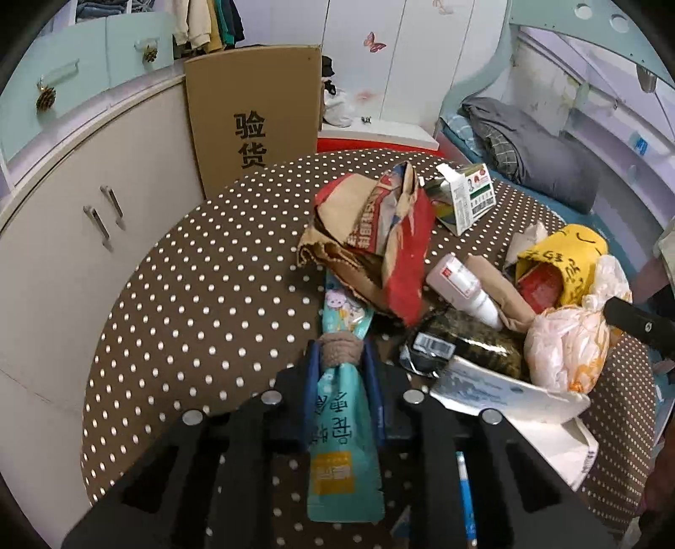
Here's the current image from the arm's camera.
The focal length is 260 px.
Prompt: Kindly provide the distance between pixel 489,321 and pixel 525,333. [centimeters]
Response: 2.6 cm

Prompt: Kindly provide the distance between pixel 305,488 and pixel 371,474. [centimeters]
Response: 4.1 cm

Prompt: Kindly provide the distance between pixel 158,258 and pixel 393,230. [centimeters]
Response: 16.5 cm

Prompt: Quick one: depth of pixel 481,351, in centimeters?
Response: 11.8 cm or so.

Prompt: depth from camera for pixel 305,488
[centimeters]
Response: Estimated at 8.9 cm.

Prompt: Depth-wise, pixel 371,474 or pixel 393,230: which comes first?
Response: Going with pixel 371,474.

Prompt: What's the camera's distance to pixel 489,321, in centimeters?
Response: I'd say 13.9 cm.

